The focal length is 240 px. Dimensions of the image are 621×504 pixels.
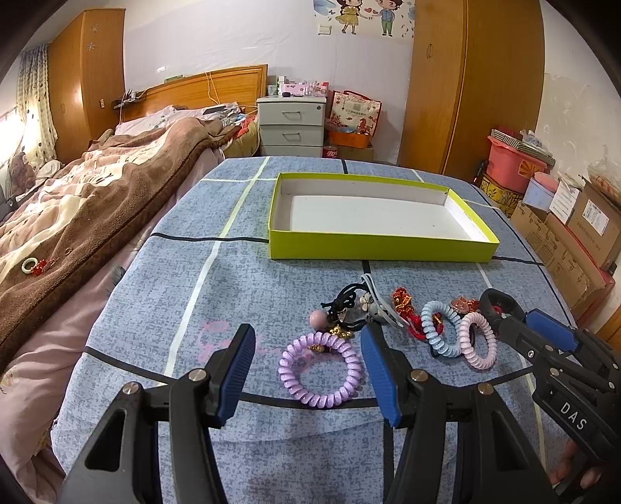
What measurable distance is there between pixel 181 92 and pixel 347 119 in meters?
1.332

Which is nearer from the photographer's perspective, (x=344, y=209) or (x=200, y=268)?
(x=200, y=268)

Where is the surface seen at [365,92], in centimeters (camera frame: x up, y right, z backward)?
(129.0, 43.5, -137.8)

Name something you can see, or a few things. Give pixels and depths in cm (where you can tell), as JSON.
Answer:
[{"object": "red bin", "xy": [512, 163]}, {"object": "light blue coil band", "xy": [441, 333]}, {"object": "empty yellow-green box", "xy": [380, 254], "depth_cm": 23.0}, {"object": "brown blanket", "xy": [78, 209]}, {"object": "pink coil band", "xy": [478, 341]}, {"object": "small ring", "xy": [33, 266]}]

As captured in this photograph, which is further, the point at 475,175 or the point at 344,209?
the point at 475,175

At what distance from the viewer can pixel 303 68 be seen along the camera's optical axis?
1.291 meters

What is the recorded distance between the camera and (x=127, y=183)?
52.0 centimetres

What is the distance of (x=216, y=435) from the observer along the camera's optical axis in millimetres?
114

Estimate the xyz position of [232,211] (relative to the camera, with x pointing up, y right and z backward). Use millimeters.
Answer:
(72, -98, -297)

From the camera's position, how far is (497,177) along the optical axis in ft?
2.634

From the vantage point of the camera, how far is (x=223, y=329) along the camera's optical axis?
0.571ft

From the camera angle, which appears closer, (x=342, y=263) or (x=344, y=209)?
(x=342, y=263)

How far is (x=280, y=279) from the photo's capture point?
21.3cm

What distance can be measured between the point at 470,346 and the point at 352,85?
1.852 m

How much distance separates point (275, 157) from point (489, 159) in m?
1.076

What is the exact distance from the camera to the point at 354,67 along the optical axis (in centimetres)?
125.1

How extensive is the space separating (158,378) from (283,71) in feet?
6.303

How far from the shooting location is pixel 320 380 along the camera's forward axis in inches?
5.86
